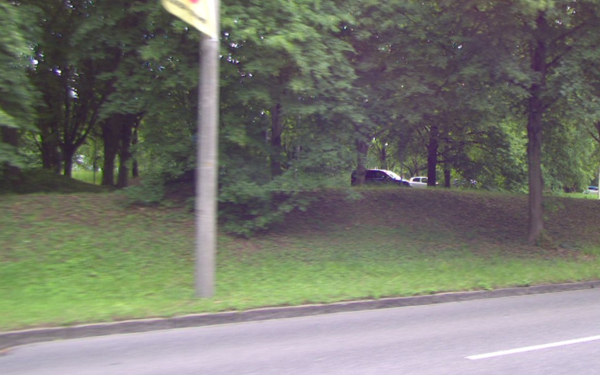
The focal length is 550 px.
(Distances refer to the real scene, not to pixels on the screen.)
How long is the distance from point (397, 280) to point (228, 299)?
302 centimetres

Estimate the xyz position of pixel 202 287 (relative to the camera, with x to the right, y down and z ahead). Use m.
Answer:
(-1.43, 1.43, 8.46)

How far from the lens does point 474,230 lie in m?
15.5

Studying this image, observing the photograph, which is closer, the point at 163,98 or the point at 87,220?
the point at 87,220

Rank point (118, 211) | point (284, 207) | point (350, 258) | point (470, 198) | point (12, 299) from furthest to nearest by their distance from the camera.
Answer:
point (470, 198) → point (284, 207) → point (118, 211) → point (350, 258) → point (12, 299)

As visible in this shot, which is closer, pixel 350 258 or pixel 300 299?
pixel 300 299

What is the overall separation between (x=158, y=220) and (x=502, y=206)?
11.2 meters

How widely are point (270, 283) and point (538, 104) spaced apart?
374 inches

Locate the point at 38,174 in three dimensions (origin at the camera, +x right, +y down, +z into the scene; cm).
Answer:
(-877, -40, 1989)

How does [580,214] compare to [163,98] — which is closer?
[163,98]

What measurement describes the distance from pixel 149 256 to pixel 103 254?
813 mm

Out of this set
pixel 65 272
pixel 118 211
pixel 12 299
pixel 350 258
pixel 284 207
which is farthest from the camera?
pixel 284 207

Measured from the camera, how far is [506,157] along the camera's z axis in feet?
106

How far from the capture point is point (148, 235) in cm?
1202

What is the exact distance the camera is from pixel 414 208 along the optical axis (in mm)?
16304

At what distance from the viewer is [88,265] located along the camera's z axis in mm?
10337

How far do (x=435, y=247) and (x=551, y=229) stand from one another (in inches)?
221

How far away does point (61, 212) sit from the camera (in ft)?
41.0

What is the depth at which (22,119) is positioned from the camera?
484 inches

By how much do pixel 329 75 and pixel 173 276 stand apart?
5.52m

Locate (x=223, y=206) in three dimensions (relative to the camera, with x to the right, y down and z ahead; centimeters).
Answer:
(-170, 42, 1293)

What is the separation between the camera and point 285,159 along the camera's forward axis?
534 inches

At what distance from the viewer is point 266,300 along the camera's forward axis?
8.20 meters
